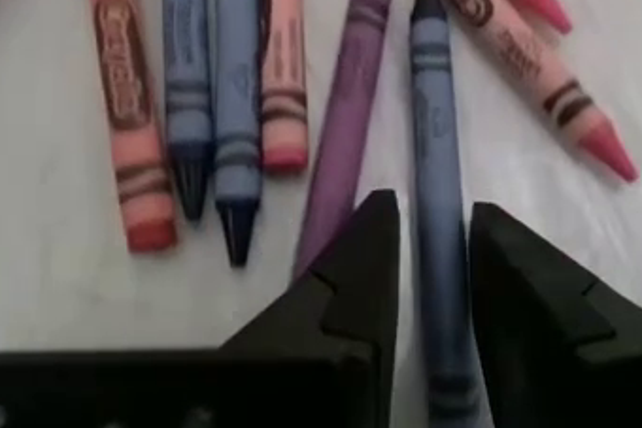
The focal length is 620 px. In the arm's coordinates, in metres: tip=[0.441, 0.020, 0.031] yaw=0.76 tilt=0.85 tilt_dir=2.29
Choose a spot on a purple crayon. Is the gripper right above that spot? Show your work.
Purple crayon: pixel (344, 106)
Going straight down, the gripper lands at: (430, 229)
Gap right in the image ≈ -0.017 m
Gap up in the image ≈ 0.022 m
Image right, in the arm's axes = (cos(yaw), sin(yaw)) = (cos(0.76), sin(0.76)) = (0.725, 0.689)
Image up, in the arm's axes = (-sin(yaw), cos(yaw)) = (-0.689, 0.725)
Move = gap right × image right + gap up × image up = -0.017 × (0.725, 0.689) + 0.022 × (-0.689, 0.725) = (-0.027, 0.004) m
Target = tip + move = (0.441, 0.020) + (-0.027, 0.004) = (0.414, 0.024) m
Distance to move = √((-0.027)² + 0.004²) = 0.027 m
Lined up (within 0.02 m)? 0.027 ≥ 0.02, so no
